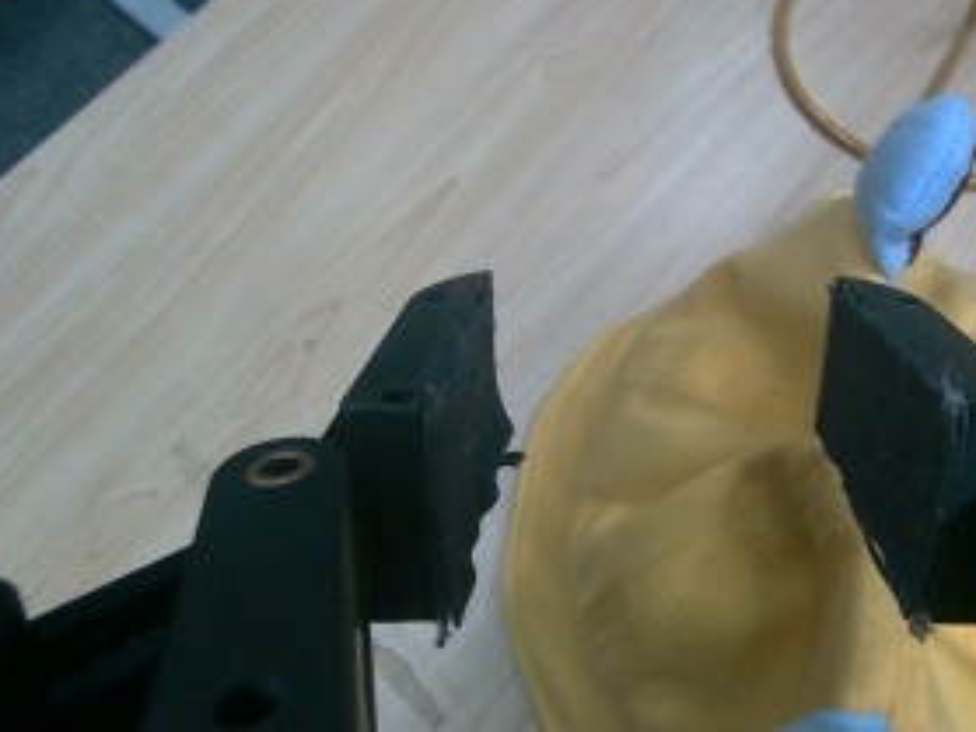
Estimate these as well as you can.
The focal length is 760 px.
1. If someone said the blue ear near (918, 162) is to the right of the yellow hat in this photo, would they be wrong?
No.
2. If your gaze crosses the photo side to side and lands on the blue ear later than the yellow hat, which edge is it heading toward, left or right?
Right.
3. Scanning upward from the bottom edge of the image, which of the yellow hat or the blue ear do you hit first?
The yellow hat.
